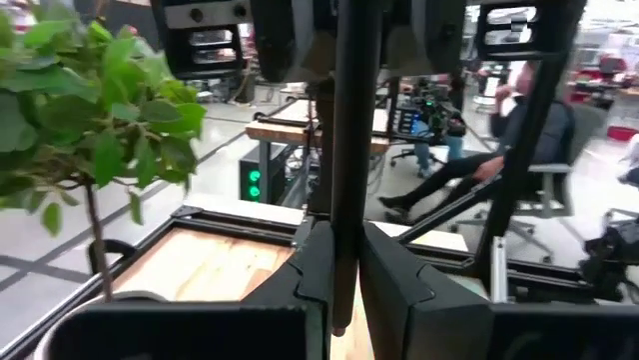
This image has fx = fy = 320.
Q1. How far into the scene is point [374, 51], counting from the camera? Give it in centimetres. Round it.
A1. About 8 centimetres.

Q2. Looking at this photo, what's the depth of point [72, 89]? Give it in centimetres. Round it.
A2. About 21 centimetres.

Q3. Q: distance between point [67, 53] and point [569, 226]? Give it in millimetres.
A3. About 3565 millimetres.

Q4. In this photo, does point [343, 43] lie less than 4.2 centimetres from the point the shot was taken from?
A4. Nope.

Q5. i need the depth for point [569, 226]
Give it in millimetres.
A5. About 2837 millimetres.

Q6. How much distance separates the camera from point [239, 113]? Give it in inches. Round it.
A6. About 226 inches.

